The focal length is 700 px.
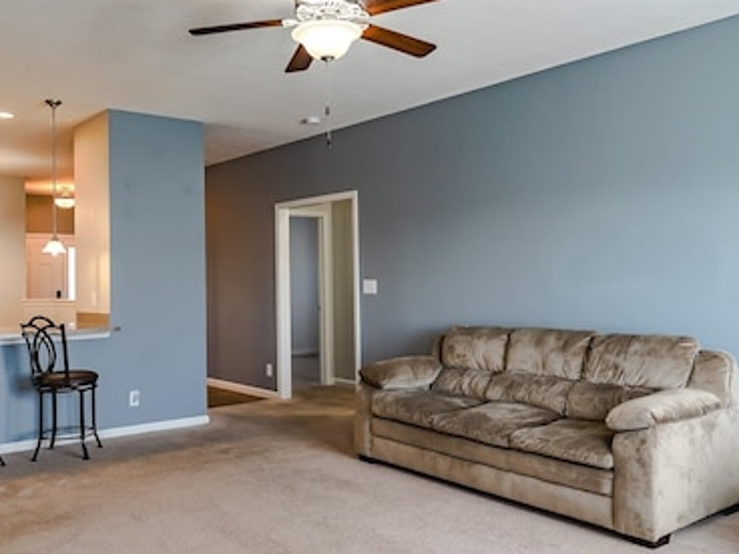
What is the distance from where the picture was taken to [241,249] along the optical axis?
7.86 meters

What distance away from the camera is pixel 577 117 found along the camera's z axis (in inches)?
189

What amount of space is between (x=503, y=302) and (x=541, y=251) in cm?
49

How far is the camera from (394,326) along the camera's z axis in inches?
243

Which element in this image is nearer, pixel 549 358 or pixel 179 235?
pixel 549 358

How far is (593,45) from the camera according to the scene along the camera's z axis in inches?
176

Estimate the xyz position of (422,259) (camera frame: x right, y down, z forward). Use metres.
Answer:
(0.43, -0.14, 5.89)

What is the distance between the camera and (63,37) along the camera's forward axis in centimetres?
394

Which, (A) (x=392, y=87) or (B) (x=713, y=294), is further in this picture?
(A) (x=392, y=87)

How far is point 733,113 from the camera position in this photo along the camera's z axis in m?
4.06

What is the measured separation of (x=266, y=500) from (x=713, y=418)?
2.41 metres

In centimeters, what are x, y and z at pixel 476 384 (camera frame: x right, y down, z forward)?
(71, 72, 481)

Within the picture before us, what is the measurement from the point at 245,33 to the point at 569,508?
309cm

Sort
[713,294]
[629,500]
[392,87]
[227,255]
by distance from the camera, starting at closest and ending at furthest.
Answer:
[629,500] → [713,294] → [392,87] → [227,255]

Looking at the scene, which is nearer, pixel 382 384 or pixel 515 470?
pixel 515 470

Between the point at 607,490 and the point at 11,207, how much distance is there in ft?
26.9

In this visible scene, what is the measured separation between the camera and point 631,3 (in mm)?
3793

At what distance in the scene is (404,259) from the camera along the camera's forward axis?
6051 millimetres

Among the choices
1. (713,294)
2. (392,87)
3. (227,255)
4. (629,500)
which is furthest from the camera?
(227,255)

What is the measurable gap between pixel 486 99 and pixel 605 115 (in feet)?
3.25

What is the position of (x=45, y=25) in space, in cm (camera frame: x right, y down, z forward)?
(-178, -139, 374)

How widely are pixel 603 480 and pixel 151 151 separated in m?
4.36

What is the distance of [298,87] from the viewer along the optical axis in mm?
5126
